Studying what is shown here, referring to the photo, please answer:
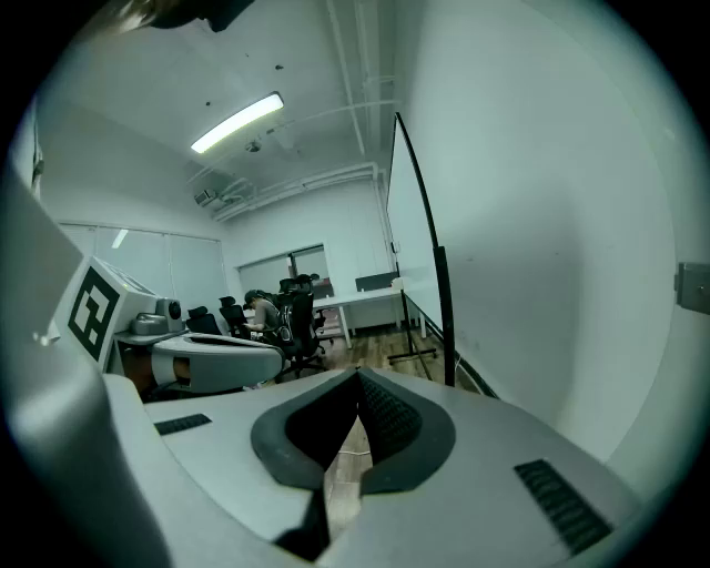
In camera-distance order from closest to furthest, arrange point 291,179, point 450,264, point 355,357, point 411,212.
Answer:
point 411,212
point 450,264
point 355,357
point 291,179

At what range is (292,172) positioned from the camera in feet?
9.780

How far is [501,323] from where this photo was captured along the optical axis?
0.818m

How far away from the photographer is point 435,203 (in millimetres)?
1509

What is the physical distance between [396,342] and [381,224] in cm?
196.3

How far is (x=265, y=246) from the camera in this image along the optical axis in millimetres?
3180

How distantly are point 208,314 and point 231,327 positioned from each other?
49.5cm

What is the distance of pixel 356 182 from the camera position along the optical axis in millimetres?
2853

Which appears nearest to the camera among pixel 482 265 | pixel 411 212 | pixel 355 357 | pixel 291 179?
pixel 411 212

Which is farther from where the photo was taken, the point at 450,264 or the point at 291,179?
the point at 291,179

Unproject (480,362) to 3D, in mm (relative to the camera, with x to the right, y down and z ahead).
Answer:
(984, 623, 1072)

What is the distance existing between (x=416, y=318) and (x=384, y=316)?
55.9 centimetres

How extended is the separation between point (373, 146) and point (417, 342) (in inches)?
134.55

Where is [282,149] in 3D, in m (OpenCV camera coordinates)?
(-1.329, -2.421, 2.405)

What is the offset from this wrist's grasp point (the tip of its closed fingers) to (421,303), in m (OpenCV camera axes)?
(0.375, 0.061, 0.806)

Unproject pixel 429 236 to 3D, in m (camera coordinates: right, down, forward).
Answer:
(0.256, -0.161, 0.543)

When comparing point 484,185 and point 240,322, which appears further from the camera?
point 240,322

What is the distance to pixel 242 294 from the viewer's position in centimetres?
340.1

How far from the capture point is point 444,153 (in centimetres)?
105.4

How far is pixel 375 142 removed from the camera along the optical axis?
98.63 inches

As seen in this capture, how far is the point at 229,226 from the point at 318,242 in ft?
7.785

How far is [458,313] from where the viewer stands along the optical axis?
4.707ft

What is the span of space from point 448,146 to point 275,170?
3242 millimetres

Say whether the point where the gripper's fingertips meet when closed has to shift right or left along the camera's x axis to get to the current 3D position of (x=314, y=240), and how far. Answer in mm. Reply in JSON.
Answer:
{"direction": "left", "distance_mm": 767}

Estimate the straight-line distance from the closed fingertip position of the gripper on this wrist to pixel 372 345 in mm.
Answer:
2447

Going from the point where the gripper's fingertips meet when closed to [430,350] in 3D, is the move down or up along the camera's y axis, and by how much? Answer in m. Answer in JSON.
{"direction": "down", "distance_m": 0.677}

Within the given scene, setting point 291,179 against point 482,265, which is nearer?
point 482,265
